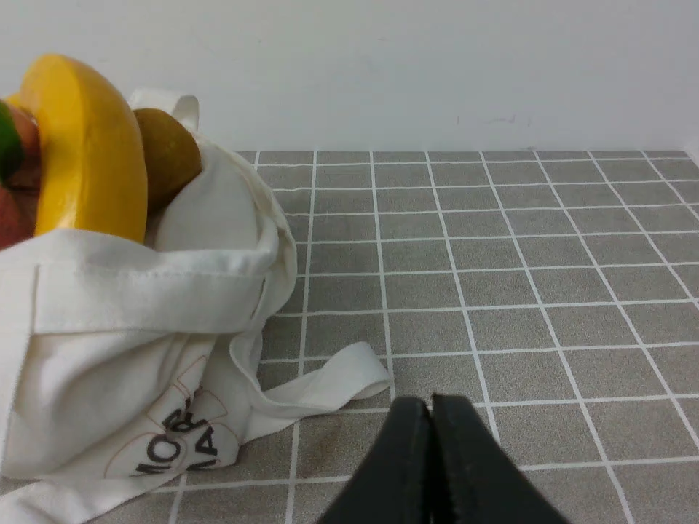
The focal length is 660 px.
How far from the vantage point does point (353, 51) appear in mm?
539

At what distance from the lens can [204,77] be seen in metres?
0.547

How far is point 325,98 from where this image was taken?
566 millimetres

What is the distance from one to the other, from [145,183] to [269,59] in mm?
296

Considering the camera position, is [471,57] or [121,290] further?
[471,57]

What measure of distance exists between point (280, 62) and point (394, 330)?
0.268 m

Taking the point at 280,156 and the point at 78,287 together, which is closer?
the point at 78,287

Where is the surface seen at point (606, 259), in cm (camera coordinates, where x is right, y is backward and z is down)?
(18.2, -45.6, -0.2)

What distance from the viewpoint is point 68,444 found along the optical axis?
0.249m

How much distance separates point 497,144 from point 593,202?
0.118 m

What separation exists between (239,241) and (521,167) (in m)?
0.333

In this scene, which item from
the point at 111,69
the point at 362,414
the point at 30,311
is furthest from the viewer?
the point at 111,69

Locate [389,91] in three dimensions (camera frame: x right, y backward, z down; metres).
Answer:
(0.035, -0.565, -0.146)

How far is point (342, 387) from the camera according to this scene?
1.083 ft

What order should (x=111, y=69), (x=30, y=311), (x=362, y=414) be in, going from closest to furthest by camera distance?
(x=30, y=311) → (x=362, y=414) → (x=111, y=69)

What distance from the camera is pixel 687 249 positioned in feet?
1.546

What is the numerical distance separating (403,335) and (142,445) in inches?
6.38

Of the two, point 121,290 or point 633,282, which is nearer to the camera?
point 121,290

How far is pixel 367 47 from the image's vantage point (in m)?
0.538

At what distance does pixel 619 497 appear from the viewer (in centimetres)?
29.4

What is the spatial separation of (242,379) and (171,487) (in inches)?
2.24

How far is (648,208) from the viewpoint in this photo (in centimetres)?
51.9

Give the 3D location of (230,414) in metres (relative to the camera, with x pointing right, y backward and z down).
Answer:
(-0.056, -0.314, 0.072)
